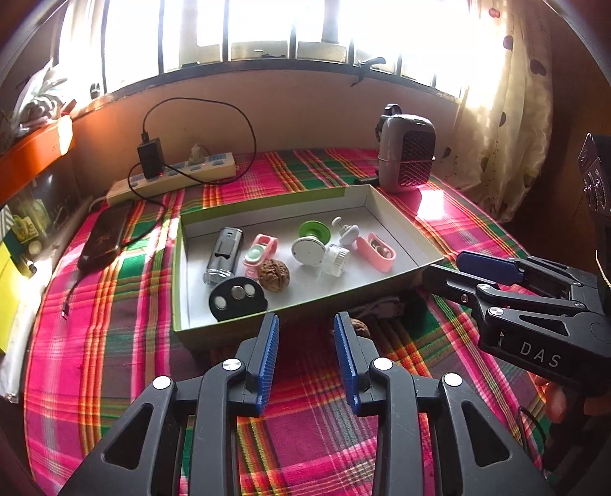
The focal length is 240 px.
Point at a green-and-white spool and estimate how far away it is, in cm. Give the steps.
Position in the image: (309, 248)
Opposite edges: (303, 264), (319, 221)
Size in pixels = sqrt((319 - 303)^2 + (264 - 221)^2) = 46 px
Physical size: about 4.5 cm
Depth = focal length * physical size / size in pixels = 240 * 4.5 / 46 = 23.5 cm
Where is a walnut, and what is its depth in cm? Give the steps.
Position in the image: (273, 269)
Opposite edges: (273, 258), (273, 292)
Size in pixels = 292 - 258 = 34 px
Physical size: about 2.9 cm
Depth = focal length * physical size / size in pixels = 240 * 2.9 / 34 = 20.5 cm
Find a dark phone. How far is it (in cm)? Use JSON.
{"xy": [104, 236], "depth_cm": 23.7}
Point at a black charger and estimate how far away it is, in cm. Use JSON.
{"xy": [151, 159], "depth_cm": 31.9}
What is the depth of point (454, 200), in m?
0.379
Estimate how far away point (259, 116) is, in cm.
42.9
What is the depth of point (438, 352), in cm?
16.6
